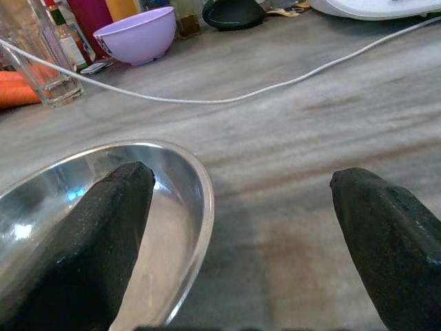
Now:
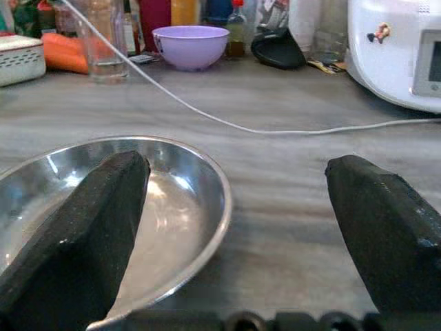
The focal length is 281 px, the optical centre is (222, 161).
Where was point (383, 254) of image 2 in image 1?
on the gripper
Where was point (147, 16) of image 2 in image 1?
[84, 21]
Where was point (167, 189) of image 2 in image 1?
hidden
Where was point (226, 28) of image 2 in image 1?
[170, 5]
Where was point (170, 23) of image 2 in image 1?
[111, 21]
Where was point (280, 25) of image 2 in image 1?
out of view
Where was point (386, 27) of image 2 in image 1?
out of view
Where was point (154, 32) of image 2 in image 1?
[94, 34]
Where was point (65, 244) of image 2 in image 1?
on the gripper
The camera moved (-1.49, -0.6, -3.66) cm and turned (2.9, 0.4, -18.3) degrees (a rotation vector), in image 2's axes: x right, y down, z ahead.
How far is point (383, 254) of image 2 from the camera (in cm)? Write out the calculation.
Match in image 1: it moves with the camera, so can't triangulate
Depth by eye ≈ 6.9 cm
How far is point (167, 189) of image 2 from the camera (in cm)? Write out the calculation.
Match in image 1: hidden, so can't triangulate
Depth by eye ≈ 19.9 cm
